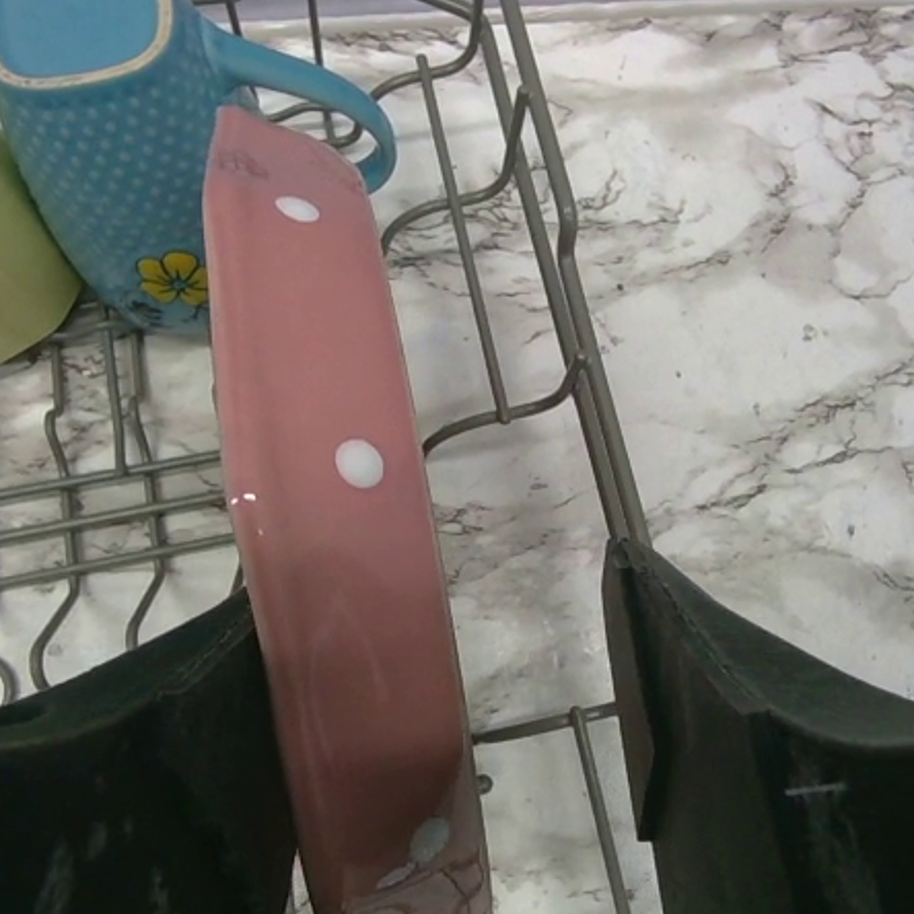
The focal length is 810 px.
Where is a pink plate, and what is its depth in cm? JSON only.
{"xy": [318, 416], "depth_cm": 10.6}
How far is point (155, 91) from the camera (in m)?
0.216
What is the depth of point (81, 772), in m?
0.063
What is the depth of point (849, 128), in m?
0.372
